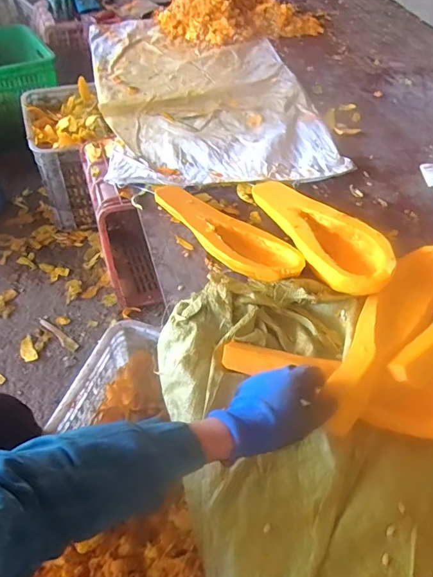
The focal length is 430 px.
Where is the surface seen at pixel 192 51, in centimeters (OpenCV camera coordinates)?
(-8.1, -80.0, 143.0)

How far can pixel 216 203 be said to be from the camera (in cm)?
90.8

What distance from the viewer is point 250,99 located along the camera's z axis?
46.72 inches

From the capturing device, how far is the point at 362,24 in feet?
5.304

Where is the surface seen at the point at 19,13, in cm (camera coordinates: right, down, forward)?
(-105.7, -148.0, 228.6)

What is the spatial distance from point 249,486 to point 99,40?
1531 millimetres

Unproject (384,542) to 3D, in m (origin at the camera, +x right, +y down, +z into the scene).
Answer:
(0.191, 0.288, 0.489)

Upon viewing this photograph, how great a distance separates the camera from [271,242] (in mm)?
761

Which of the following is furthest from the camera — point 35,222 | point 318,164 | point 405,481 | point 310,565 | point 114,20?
point 114,20

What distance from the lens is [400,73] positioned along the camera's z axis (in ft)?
4.386

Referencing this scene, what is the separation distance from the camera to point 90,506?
1.194 feet

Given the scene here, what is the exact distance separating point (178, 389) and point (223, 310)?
13.7cm

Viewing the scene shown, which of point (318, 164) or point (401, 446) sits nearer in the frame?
point (401, 446)

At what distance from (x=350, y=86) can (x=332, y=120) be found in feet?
0.715

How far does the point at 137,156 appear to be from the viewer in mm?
1011

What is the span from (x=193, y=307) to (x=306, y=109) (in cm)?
77.7

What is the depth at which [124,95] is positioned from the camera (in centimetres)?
122.0

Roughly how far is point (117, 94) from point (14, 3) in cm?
165.5

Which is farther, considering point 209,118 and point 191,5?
point 191,5

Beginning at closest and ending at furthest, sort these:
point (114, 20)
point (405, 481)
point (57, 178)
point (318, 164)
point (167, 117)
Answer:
point (405, 481) < point (318, 164) < point (167, 117) < point (57, 178) < point (114, 20)

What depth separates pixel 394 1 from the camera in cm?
178.0

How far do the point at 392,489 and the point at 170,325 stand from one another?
378 millimetres

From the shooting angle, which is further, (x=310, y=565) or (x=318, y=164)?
(x=318, y=164)
